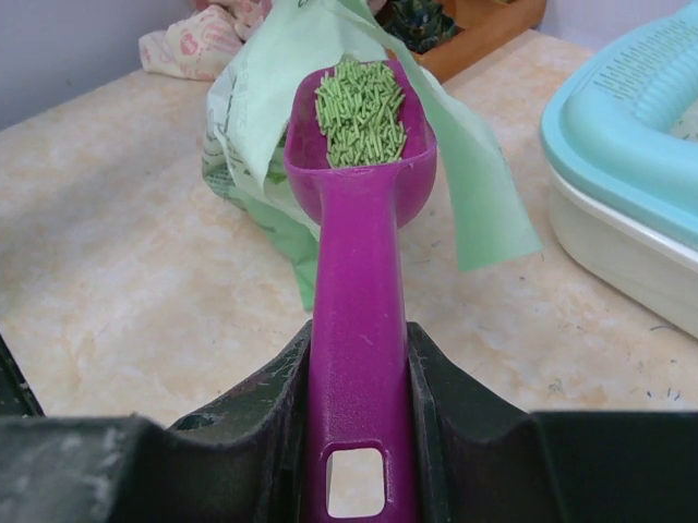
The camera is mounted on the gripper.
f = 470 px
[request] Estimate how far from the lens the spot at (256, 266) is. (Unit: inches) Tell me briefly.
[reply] The spot at (256, 266) is at a depth of 16.4 in.
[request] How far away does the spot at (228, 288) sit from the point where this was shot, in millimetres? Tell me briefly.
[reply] From where the picture was taken, the spot at (228, 288) is about 405 mm away.
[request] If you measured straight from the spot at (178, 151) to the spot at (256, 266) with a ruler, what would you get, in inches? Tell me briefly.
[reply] The 3D distance between the spot at (178, 151) and the spot at (256, 266) comes to 7.9 in.
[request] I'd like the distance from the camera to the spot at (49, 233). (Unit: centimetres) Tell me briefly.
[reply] The distance from the camera to the spot at (49, 233) is 46.9 cm.
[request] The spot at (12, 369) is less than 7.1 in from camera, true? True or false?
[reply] false
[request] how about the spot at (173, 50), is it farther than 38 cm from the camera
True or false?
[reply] true
